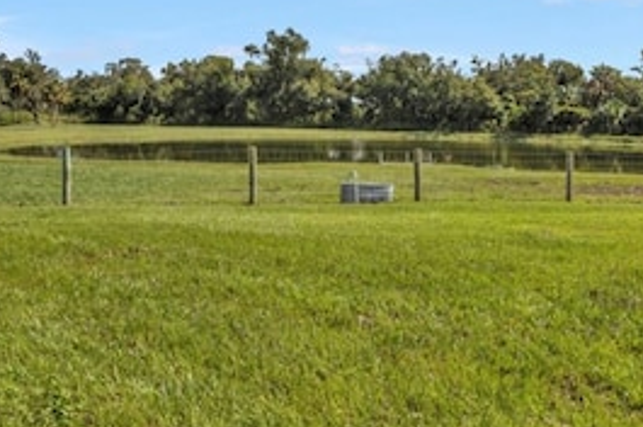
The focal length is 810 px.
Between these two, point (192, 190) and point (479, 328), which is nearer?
point (479, 328)

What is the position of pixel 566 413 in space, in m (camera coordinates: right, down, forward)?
(1.08, 0.87, 3.61)

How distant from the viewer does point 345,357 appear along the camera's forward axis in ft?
14.5

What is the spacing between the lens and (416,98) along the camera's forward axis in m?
75.1

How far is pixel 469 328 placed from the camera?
484cm

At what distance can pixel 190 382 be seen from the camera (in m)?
4.16

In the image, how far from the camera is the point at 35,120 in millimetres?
78336

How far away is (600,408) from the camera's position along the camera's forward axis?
3648 mm

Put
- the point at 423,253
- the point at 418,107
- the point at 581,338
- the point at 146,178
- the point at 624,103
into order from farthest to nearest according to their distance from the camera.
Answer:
the point at 418,107
the point at 624,103
the point at 146,178
the point at 423,253
the point at 581,338

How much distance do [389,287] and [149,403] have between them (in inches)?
96.6

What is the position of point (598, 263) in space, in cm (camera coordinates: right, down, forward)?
(225, 39, 656)

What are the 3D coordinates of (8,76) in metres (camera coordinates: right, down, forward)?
(-29.95, -13.30, 78.42)

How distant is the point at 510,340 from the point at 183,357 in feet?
5.94

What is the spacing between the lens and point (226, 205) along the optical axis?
15.1 metres

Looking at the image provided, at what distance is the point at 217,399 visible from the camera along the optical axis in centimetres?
392

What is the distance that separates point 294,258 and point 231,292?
1208 mm

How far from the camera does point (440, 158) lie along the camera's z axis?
126 ft

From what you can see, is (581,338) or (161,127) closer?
(581,338)

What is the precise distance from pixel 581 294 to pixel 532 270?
0.82 metres

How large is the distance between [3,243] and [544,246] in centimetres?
525

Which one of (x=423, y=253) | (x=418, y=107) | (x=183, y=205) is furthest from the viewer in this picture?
(x=418, y=107)

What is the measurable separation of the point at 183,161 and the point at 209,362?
29.8 metres

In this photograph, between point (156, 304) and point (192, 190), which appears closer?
point (156, 304)
